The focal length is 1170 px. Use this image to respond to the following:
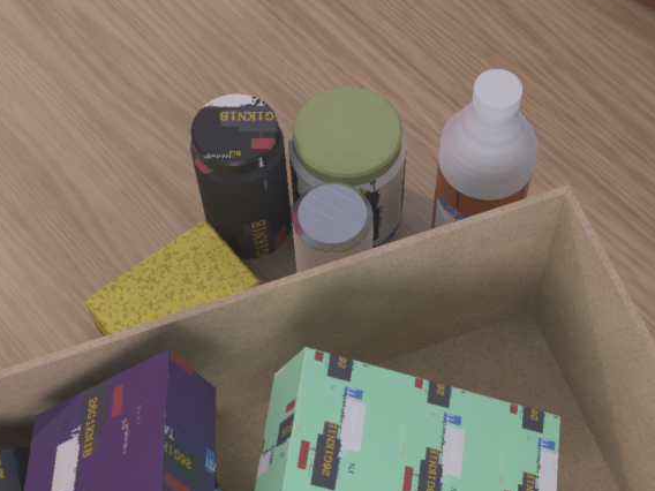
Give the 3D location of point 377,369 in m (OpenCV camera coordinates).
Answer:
(0.028, 0.070, 0.664)

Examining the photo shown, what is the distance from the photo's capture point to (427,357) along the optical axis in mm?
853

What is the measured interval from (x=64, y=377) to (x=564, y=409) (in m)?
0.352

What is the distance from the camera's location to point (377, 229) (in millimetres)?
868

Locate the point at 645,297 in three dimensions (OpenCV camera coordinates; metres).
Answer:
(0.430, 0.071, 1.578)

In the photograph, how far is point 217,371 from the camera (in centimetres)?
76.6

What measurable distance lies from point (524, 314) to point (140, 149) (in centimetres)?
33.6

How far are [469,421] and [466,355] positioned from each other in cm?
18.2

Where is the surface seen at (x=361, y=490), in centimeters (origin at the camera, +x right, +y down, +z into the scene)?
(1.8, 13.2, 63.3)

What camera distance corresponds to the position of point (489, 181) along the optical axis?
0.762 meters

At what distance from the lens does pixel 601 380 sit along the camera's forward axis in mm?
767

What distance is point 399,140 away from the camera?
0.813m

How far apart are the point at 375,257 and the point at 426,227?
209 millimetres

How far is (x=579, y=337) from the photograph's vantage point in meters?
0.781

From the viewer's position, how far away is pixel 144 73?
3.246 feet

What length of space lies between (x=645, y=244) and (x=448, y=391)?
101.8cm

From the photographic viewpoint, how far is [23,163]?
0.948 metres
